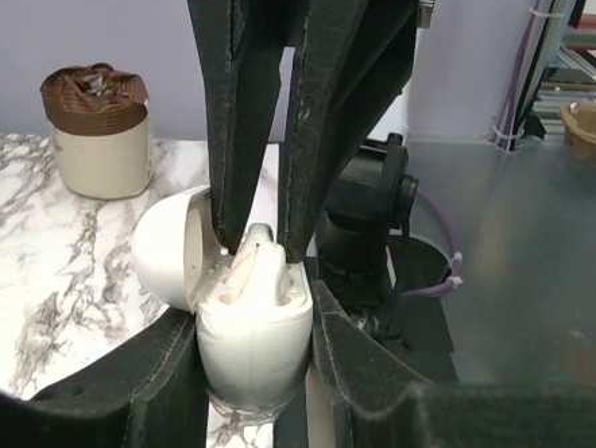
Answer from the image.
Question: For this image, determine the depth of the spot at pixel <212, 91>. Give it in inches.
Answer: 5.2

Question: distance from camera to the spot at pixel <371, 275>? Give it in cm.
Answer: 51.5

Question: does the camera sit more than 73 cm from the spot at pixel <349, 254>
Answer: Nope

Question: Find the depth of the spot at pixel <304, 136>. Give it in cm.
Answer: 12.9

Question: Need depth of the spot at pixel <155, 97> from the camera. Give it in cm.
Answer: 74.0

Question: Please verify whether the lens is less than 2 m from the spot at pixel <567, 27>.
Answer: Yep

